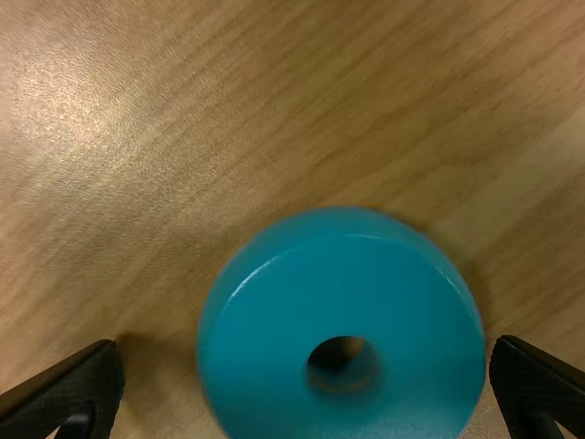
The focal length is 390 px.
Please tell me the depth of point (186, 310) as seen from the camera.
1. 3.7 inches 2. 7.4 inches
1.
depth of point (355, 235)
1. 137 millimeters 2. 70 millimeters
2.
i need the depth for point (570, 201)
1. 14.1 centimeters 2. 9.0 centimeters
2.
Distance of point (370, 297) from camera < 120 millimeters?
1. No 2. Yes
2.
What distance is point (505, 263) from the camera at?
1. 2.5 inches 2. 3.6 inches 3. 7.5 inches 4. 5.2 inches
2.
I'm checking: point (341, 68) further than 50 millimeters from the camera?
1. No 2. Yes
2.
